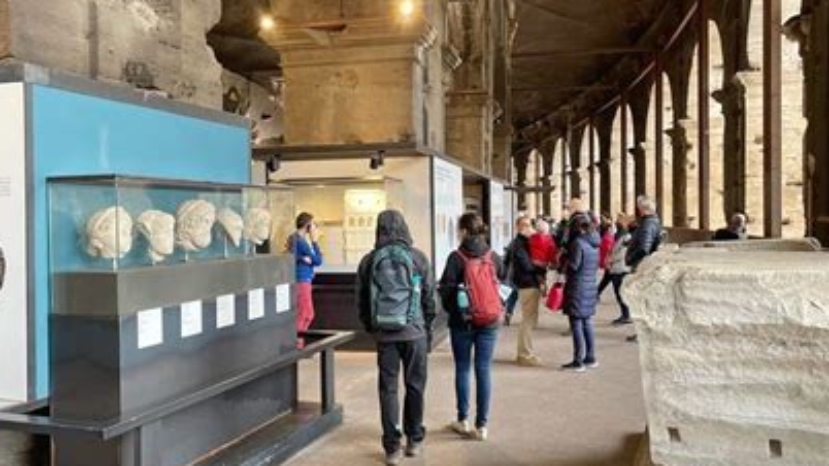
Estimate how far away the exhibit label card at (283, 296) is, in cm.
537.5
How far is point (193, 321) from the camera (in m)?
4.254
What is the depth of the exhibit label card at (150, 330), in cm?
387.1
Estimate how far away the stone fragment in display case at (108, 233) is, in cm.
370.9
